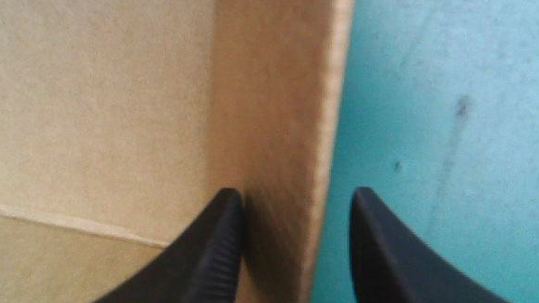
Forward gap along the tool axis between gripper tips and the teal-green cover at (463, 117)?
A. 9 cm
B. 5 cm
A
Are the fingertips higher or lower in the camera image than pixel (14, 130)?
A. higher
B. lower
B
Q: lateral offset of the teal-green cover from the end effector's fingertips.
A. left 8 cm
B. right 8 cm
B
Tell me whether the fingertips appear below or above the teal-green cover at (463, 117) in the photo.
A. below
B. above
A
